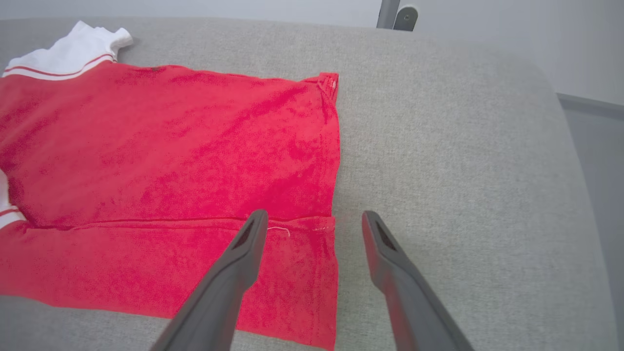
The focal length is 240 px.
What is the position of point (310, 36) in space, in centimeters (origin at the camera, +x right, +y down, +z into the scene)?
(-0.2, -18.2, 31.4)

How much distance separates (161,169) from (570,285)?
37.5 cm

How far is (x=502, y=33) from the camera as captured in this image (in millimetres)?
555

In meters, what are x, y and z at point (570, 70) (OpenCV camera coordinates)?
(0.699, -0.282, 0.614)

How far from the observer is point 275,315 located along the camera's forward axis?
180mm

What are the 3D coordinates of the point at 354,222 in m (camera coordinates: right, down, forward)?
(0.037, 0.041, 0.210)

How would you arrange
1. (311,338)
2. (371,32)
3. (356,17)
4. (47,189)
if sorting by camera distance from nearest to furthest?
(311,338), (47,189), (371,32), (356,17)

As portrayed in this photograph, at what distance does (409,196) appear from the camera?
0.716ft

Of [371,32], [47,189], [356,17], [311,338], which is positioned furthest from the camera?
[356,17]

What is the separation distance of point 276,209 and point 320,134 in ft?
0.27

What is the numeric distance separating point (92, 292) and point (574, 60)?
1024 mm

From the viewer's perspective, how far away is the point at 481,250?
20.3cm

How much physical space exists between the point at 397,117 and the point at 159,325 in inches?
11.16

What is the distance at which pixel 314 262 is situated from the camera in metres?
0.19

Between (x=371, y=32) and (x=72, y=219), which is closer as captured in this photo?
(x=72, y=219)

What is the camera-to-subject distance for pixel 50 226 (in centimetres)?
20.6

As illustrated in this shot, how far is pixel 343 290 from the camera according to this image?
7.52 inches

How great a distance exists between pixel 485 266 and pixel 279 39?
334 millimetres

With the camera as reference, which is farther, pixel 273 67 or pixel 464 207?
pixel 273 67

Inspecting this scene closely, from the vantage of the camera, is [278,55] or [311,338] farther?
[278,55]

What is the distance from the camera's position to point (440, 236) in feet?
0.68

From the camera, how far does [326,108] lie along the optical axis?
24.4 cm

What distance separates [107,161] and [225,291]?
24.1cm
